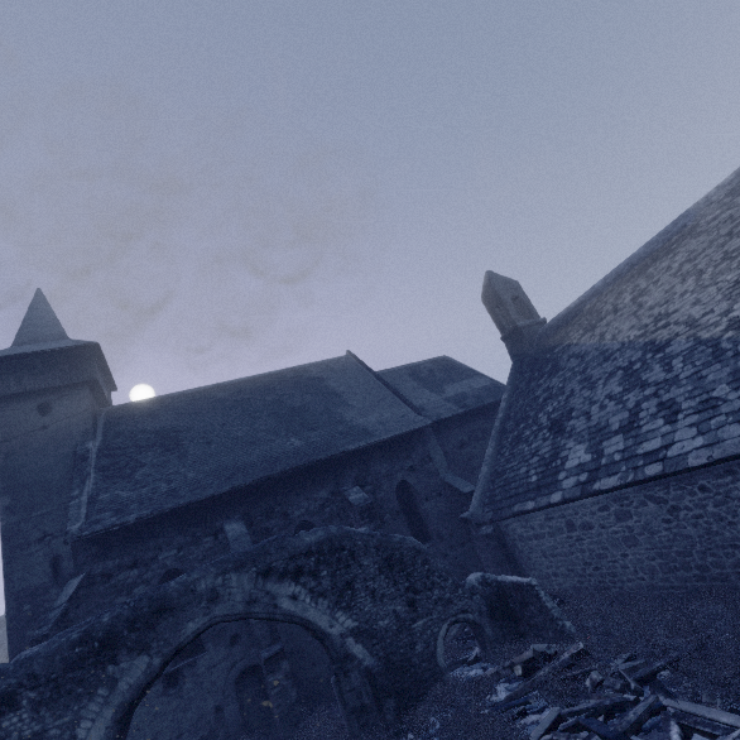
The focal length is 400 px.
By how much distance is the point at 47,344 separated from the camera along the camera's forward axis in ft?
57.0

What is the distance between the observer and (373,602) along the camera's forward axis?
387 inches

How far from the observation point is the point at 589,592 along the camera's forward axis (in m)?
10.8

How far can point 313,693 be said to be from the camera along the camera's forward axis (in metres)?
12.3

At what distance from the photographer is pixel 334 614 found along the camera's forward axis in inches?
375

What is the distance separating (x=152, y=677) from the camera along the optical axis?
8248 mm

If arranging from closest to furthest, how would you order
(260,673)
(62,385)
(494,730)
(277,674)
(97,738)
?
(494,730) → (97,738) → (277,674) → (260,673) → (62,385)

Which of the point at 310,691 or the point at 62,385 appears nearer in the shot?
the point at 310,691

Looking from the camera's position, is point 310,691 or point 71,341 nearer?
point 310,691

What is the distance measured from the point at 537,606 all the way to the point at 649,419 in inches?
206

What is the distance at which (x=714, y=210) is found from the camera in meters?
11.8

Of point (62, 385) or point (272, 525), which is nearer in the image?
point (272, 525)

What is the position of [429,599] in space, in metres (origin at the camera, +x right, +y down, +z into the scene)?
(1.53, 5.82, 10.18)

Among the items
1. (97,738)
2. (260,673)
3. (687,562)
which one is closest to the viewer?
(97,738)

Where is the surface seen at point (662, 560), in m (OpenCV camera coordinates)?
(6.73, 4.38, 9.25)

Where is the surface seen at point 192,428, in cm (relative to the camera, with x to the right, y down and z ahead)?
(-747, 250, 1703)

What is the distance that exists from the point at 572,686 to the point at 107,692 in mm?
9031

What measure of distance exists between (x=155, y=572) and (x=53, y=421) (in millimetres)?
7853

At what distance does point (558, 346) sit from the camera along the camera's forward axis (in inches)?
630

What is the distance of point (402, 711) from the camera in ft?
29.1

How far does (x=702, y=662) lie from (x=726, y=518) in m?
2.96

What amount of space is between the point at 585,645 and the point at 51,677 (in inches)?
426

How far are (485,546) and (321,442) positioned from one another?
286 inches
